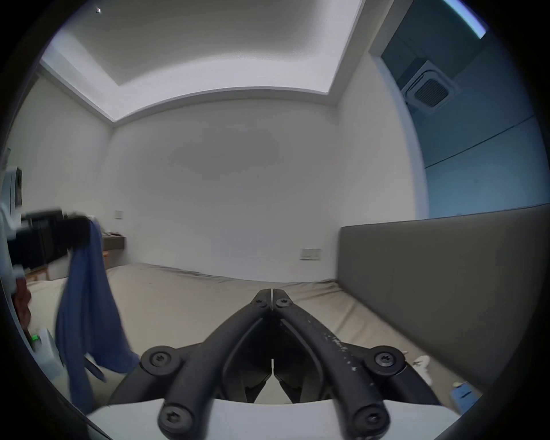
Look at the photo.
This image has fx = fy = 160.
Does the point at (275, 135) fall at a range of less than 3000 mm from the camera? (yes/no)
Yes

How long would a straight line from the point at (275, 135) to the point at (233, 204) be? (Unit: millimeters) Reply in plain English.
Straight-line distance, the point at (275, 135) to the point at (233, 204): 784 mm.

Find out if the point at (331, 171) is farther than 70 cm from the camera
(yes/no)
Yes

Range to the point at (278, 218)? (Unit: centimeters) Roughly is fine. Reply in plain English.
The camera is separated from the point at (278, 218) by 140 cm.

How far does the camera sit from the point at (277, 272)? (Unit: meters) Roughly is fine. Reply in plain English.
The point at (277, 272) has a depth from the camera of 1.37 m.

